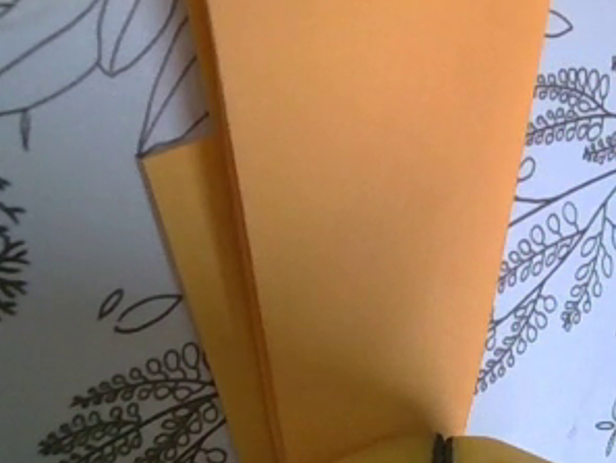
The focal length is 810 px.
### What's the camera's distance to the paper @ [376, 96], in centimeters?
I'd estimate 8.0cm.

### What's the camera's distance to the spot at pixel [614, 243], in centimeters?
I'd estimate 10.8cm.

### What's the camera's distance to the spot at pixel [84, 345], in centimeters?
I'd estimate 7.3cm.

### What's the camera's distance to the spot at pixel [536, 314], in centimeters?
I'd estimate 10.2cm.

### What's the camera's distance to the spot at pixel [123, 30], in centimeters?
I'd estimate 7.0cm.

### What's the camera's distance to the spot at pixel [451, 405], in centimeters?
I'd estimate 9.5cm.

